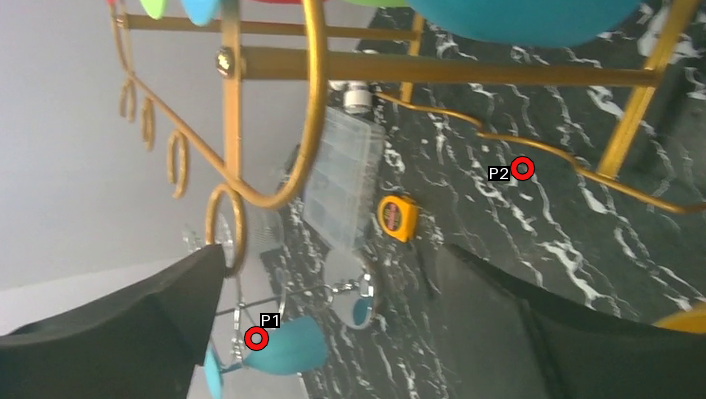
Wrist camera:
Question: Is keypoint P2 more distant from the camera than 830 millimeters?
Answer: No

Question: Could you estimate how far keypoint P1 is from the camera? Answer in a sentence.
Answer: The camera is 1017 millimeters from keypoint P1.

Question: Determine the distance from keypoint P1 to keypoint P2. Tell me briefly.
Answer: Approximately 820 millimeters.

